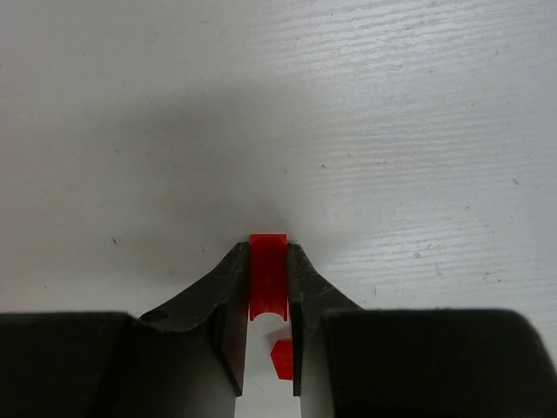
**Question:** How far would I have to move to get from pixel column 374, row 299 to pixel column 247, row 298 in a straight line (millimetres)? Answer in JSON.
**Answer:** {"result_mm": 66}

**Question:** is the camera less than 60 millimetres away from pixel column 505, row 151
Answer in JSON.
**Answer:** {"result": false}

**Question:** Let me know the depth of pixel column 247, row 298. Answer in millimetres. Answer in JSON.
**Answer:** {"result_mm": 123}

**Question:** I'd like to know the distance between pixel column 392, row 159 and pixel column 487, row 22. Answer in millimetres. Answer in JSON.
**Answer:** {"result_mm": 57}

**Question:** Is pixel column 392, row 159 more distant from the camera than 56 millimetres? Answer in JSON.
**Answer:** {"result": true}

